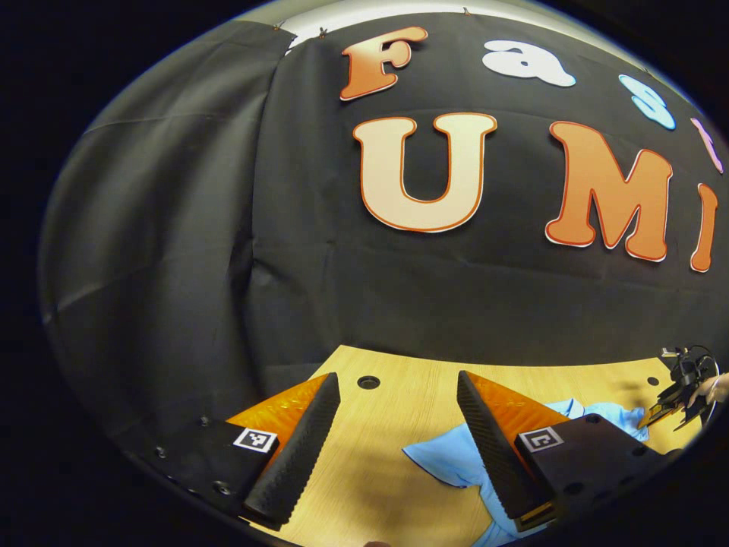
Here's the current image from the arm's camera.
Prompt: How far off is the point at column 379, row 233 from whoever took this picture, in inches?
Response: Approximately 22.3 inches.

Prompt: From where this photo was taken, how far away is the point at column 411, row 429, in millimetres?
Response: Approximately 373 millimetres.

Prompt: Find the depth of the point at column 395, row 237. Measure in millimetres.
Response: Approximately 550 millimetres.

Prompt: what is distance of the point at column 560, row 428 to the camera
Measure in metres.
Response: Approximately 0.051 metres.

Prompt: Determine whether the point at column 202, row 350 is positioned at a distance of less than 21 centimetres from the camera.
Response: No.

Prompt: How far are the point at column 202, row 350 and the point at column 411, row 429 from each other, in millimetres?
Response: Approximately 556 millimetres.

